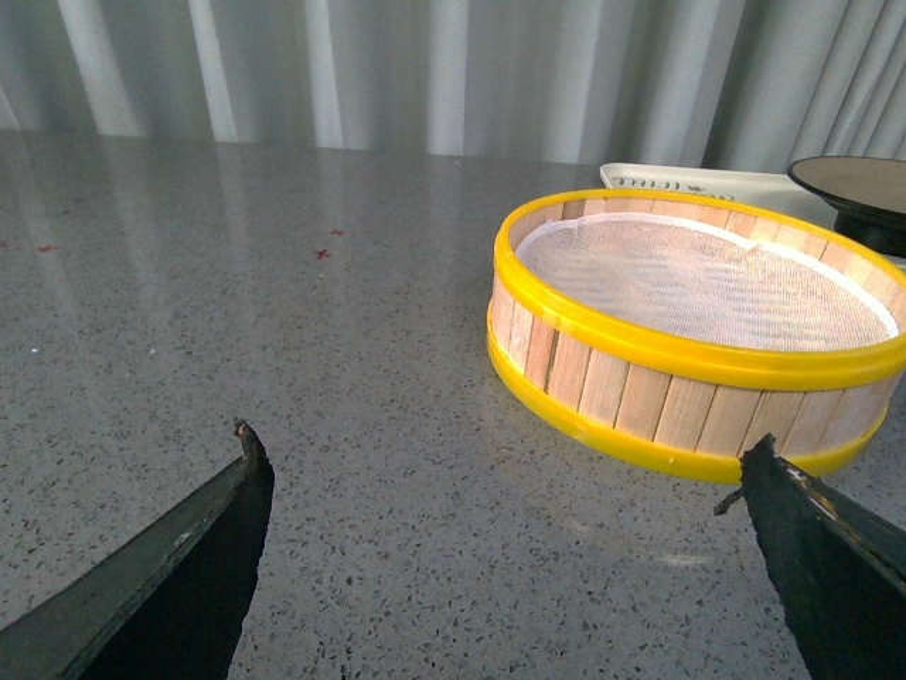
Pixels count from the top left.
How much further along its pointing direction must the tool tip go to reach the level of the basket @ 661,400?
114 mm
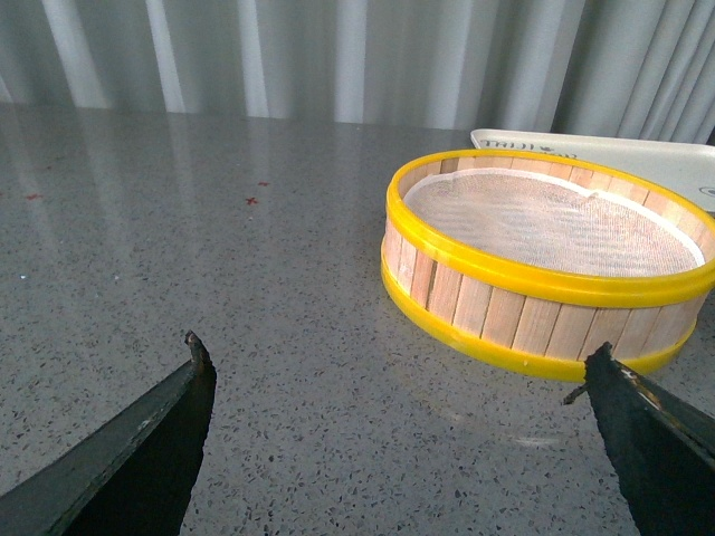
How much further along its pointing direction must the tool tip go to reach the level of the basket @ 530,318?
112 mm
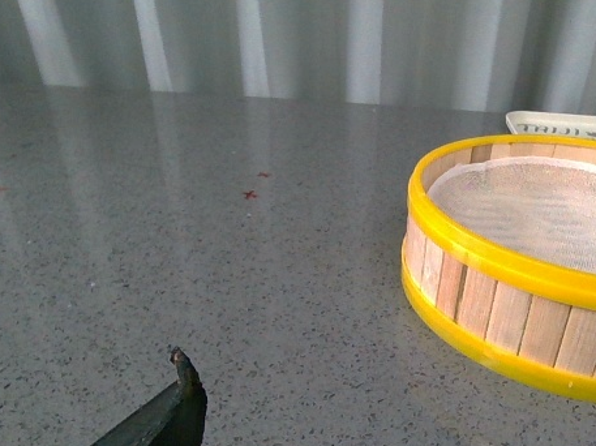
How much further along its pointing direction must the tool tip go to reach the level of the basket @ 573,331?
113 mm
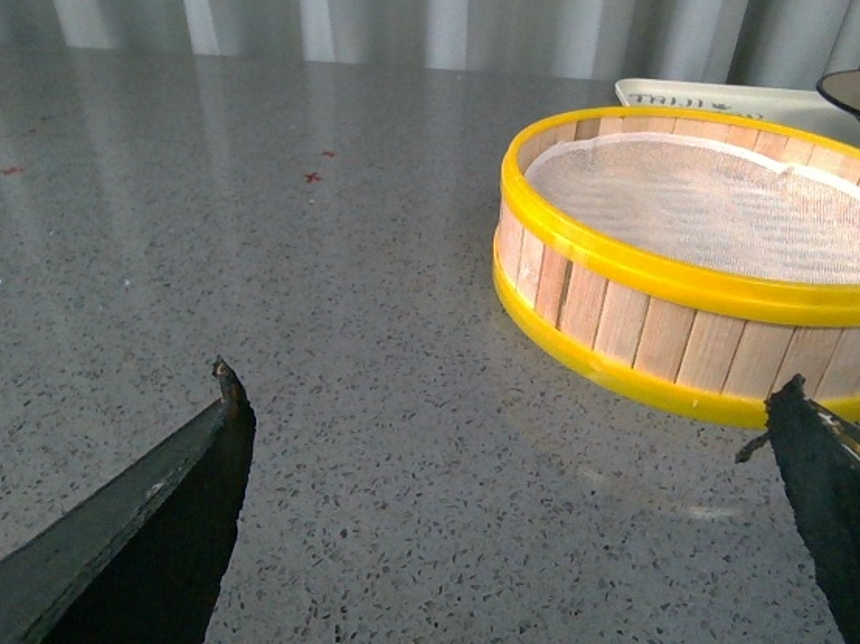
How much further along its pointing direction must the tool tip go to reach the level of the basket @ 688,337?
114 mm
